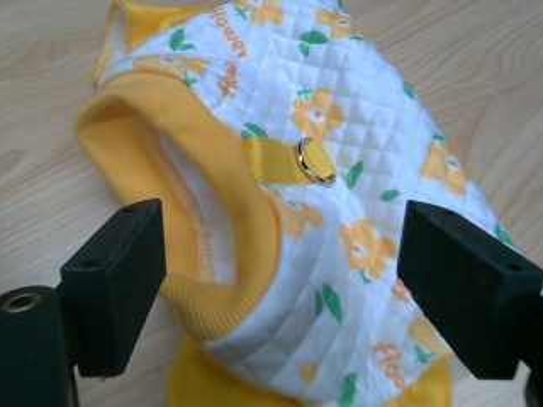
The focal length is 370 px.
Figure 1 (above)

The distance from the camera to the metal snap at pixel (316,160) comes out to 17.7 cm.
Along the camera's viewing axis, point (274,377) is 11.2 cm out.
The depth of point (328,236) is 13.9 cm.
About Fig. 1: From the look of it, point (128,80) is 14.2 cm from the camera.
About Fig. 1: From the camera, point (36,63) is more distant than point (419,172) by 2.9 cm.
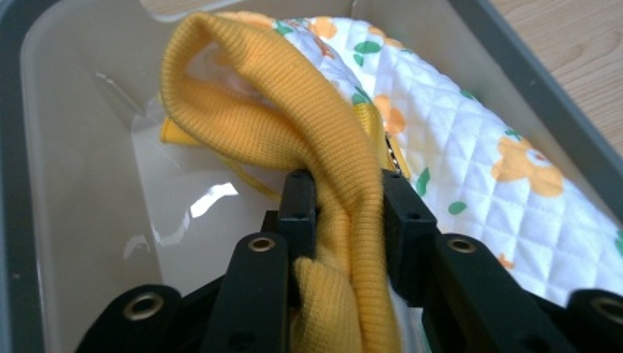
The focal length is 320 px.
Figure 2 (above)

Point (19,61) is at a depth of 13.3 cm.
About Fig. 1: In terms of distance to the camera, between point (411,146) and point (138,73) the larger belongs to point (411,146).
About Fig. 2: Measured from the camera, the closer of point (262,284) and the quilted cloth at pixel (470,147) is point (262,284).
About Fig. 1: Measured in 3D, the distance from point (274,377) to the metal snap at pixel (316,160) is 10.0 cm.
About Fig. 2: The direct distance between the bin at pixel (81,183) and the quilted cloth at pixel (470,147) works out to 16.1 cm.
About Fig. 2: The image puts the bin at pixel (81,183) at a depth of 14.1 cm.
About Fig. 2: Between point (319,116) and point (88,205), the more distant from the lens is point (88,205).
